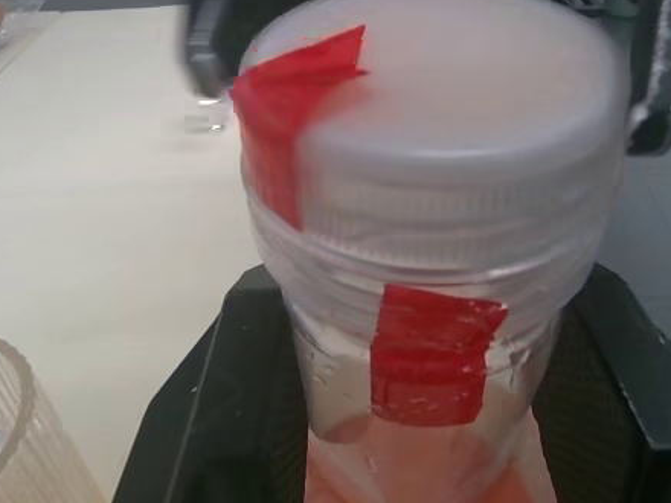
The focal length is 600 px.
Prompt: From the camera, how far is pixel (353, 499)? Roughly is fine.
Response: Around 3in

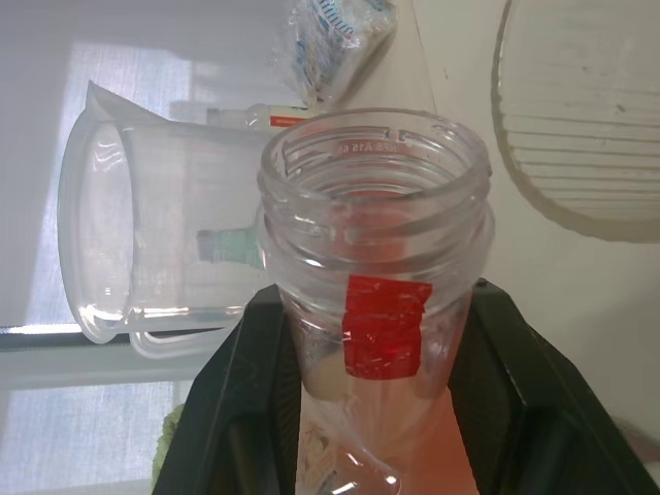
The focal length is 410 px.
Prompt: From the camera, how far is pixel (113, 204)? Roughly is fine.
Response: Around 11in

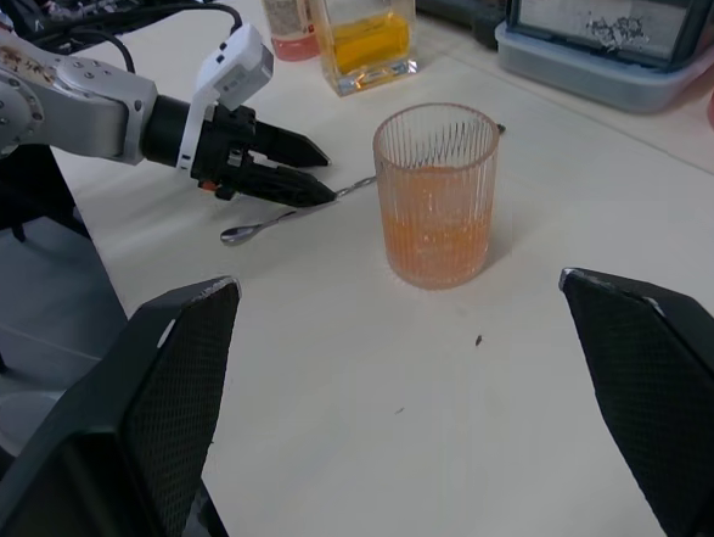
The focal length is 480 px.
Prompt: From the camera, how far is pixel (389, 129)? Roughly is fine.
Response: Around 11in

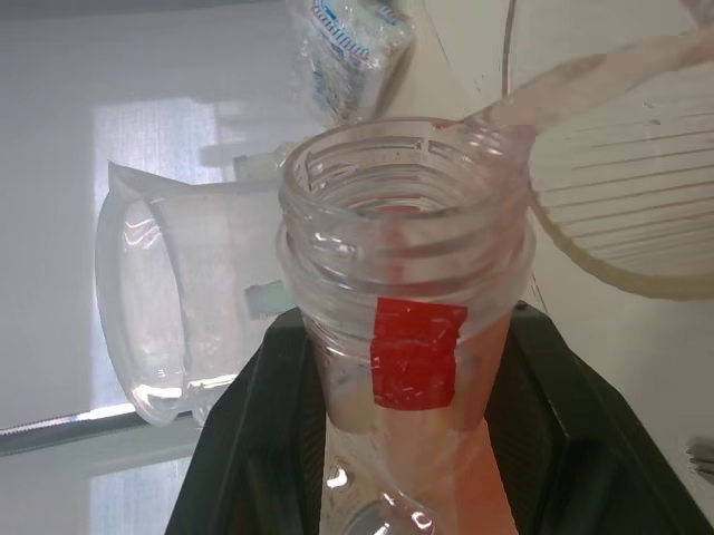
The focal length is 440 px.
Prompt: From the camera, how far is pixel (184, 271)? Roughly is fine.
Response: Around 11in

